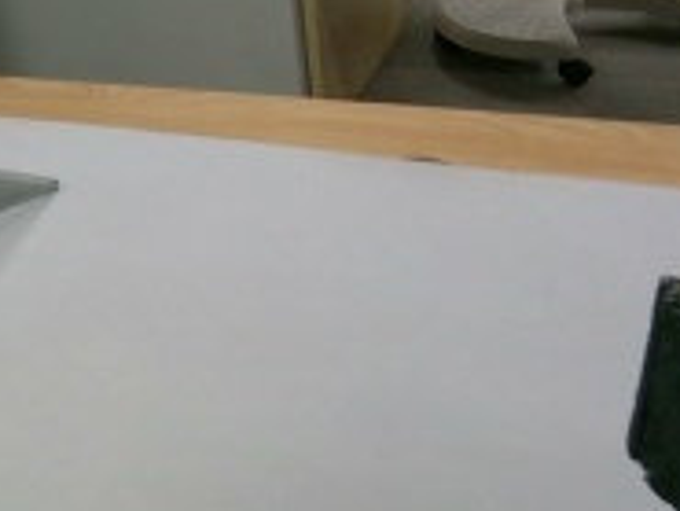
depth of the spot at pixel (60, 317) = 34.0 cm
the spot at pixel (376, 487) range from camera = 26.5 cm
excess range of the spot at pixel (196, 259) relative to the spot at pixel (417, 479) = 10.3 cm
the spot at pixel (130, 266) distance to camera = 36.9 cm
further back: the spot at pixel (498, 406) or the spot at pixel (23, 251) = The spot at pixel (23, 251)
